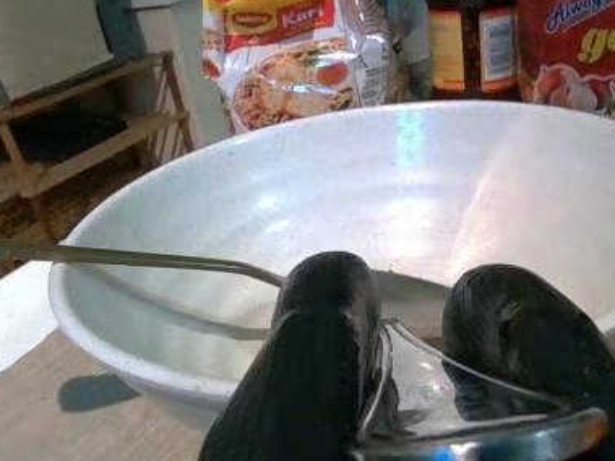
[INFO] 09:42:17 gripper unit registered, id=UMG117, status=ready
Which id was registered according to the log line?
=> UMG117
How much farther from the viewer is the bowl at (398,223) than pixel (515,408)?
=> around 17 centimeters
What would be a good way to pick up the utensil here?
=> Grip it by its long handle.
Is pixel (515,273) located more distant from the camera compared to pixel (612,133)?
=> no
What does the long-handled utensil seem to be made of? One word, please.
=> Metal
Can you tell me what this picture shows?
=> A robot gripper with black fingers reaches over a large pale bowl with a metal utensil resting in it, with food packaging standing behind.
